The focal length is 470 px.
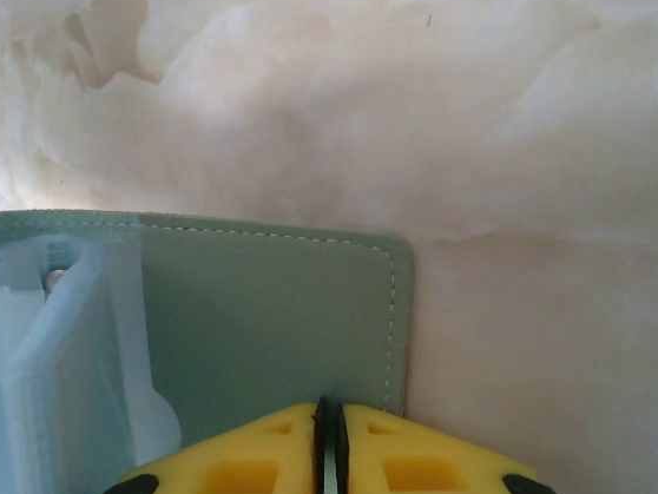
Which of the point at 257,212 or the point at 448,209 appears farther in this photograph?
the point at 257,212

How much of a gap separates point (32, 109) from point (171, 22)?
78 millimetres

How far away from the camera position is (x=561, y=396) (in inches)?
2.84

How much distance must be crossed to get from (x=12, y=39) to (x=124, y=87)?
0.214ft

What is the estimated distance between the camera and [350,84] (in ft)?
0.275

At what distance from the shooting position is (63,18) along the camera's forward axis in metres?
0.133

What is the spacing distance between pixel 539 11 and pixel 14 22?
162 millimetres

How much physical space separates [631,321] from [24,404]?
0.303 feet

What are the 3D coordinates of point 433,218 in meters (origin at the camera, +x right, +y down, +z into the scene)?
(0.018, -0.005, 0.079)

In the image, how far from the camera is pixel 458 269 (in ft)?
0.257

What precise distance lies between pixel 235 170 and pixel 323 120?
26 millimetres

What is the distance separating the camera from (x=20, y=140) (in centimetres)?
16.3

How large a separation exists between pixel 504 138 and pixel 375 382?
0.050 m

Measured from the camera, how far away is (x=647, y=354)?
0.211 ft

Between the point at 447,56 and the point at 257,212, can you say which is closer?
the point at 447,56

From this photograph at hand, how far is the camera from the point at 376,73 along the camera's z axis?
0.264 feet

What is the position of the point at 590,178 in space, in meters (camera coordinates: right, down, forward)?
(0.037, -0.010, 0.065)

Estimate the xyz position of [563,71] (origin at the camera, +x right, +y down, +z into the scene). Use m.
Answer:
(0.033, -0.025, 0.064)

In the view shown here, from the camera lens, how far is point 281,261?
0.096 meters

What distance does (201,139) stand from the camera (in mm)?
109

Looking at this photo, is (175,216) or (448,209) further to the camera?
(175,216)
